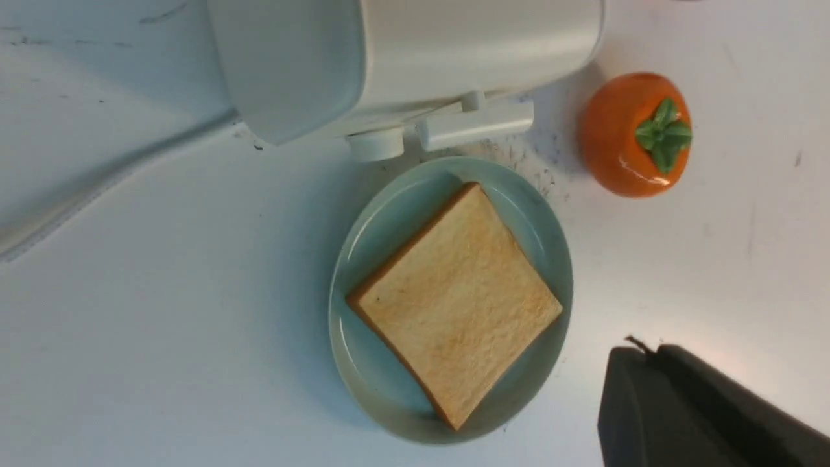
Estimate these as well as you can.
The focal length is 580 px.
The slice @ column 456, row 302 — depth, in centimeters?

37.0

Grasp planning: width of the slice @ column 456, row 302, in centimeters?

11.0

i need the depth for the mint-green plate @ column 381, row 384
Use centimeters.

37.8

